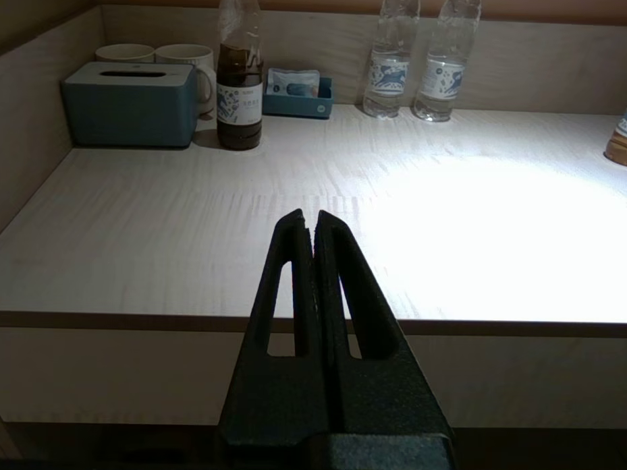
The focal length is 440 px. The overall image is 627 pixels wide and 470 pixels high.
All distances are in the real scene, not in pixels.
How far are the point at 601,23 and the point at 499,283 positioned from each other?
624mm

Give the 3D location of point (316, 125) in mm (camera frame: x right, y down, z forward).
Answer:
(3, -180, 733)

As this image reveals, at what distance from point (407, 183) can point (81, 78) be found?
0.454 metres

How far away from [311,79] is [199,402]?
543 mm

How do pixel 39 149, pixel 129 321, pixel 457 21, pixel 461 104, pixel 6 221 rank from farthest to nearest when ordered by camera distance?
pixel 461 104 → pixel 457 21 → pixel 39 149 → pixel 6 221 → pixel 129 321

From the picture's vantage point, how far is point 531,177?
0.638 meters

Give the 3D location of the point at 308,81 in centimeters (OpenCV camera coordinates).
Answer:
(-1.0, -25.7, 74.4)

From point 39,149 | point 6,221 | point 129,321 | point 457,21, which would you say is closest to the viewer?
point 129,321

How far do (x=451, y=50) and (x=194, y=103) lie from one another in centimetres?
41.3

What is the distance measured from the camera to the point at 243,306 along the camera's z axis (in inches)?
15.09

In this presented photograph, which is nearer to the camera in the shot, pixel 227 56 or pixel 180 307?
pixel 180 307

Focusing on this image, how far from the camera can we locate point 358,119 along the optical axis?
77.1 cm

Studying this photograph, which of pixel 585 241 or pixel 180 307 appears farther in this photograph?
pixel 585 241

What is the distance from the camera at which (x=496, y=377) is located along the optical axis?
44.6 centimetres

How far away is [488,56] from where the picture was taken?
2.620 feet

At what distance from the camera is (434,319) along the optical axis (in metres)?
0.393

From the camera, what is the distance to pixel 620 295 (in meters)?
0.444

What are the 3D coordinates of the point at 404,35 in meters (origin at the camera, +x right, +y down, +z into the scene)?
(0.141, -0.315, 0.714)

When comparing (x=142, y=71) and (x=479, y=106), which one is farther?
(x=479, y=106)

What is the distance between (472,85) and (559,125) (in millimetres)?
167

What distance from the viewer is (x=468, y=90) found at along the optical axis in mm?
831

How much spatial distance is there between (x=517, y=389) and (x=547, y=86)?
2.009 ft

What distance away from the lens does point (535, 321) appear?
0.405 metres
